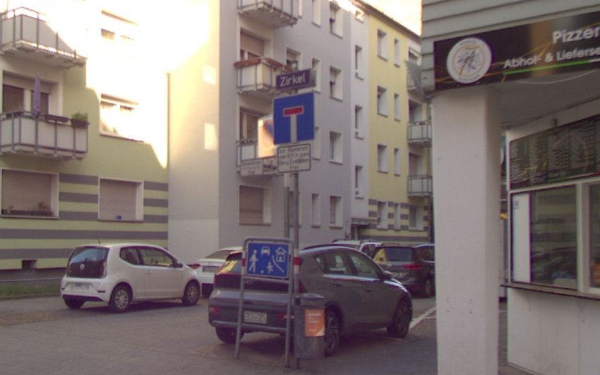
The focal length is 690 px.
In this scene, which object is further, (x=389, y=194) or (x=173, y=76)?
(x=389, y=194)

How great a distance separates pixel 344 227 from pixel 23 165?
1629 centimetres

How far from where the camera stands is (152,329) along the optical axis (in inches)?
452

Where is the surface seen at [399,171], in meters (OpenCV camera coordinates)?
(4.91, -0.76, 37.43)

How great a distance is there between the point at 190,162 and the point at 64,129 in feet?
19.5

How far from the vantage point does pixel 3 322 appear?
11.9 meters

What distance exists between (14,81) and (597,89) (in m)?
16.0

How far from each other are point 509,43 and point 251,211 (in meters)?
19.6

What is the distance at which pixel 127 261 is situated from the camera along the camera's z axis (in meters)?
14.3

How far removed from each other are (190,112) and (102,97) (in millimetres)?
3354

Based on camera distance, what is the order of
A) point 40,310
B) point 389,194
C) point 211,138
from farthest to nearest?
point 389,194, point 211,138, point 40,310

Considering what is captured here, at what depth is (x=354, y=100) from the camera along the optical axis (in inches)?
1303

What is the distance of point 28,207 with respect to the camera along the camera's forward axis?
19115 mm

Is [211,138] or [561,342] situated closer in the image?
[561,342]

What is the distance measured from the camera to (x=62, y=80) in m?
20.2

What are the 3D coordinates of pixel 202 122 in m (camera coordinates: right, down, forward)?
(-3.39, -2.22, 23.77)

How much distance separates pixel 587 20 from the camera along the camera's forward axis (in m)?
6.10

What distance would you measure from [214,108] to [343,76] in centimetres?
1003

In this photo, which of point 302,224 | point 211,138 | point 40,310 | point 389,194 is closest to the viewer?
point 40,310

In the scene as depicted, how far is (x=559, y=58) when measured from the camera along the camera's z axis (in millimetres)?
6265

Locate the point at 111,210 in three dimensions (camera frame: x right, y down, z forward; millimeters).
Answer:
(-6266, 735, 22187)

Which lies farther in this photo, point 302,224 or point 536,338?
point 302,224

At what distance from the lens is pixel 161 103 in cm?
2429
